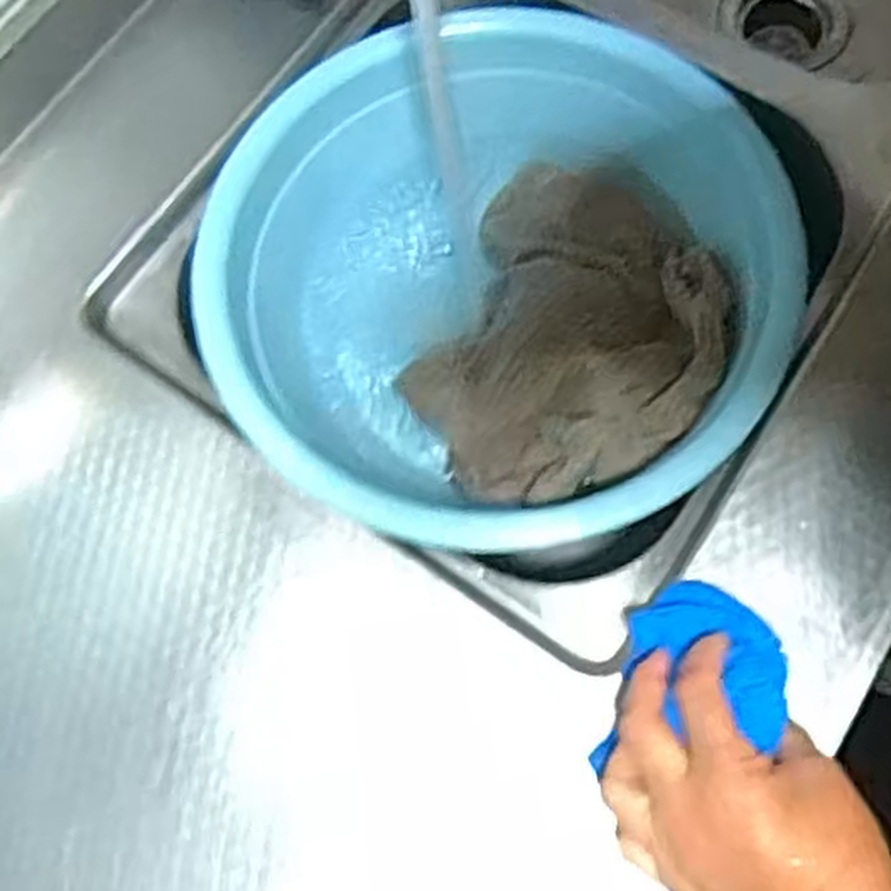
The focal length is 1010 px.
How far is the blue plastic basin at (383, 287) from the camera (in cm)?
64.2
